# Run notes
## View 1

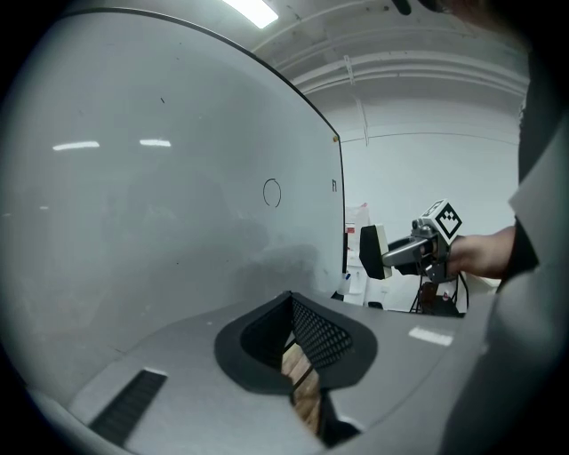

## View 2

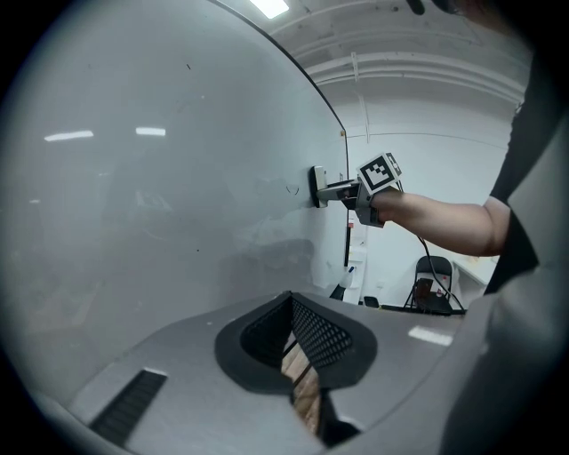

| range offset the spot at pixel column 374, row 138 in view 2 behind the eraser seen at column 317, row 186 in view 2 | 94.5 cm |
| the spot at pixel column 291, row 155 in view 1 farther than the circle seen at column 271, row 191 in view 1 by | 5.4 cm |
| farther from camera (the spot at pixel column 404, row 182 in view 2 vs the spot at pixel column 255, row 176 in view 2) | The spot at pixel column 404, row 182 in view 2 |
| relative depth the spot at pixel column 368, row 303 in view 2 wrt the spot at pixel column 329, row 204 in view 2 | 85.9 cm |
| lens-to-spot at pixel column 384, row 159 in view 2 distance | 20.9 cm |
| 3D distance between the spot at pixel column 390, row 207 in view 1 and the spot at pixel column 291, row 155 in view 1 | 146.3 cm |
